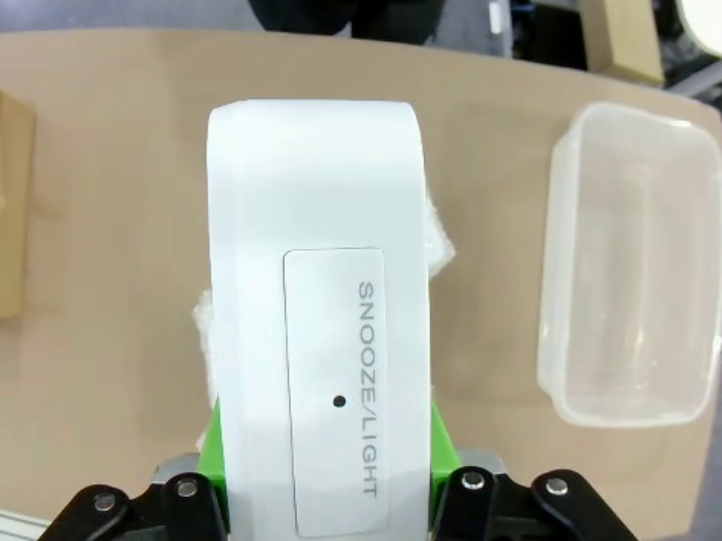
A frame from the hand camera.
The spot at pixel (185, 80) appears at a camera distance of 58.2 cm.
The distance between the lens and the spot at pixel (578, 440) is 62.1 cm.
Of the spot at pixel (386, 524) and the spot at pixel (520, 243), the shallower in depth is the spot at pixel (386, 524).
The actual distance between the spot at pixel (386, 524) and the spot at pixel (578, 440) is close to 59.2 cm.
The distance between the camera and the spot at pixel (299, 274) comes out to 10.4 cm.
